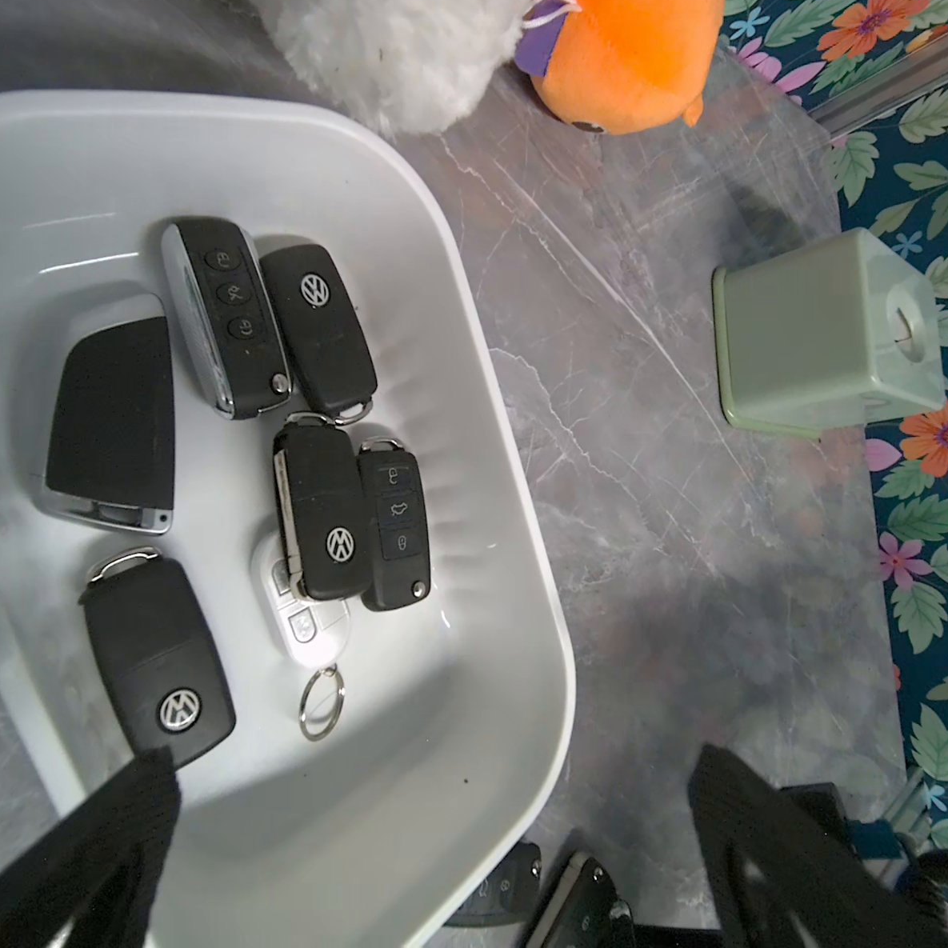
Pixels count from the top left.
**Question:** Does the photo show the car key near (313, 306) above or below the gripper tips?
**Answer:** above

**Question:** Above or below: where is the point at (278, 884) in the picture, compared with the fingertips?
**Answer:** below

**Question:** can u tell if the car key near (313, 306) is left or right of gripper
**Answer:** left

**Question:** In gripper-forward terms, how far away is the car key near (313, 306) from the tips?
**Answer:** 15.8 centimeters

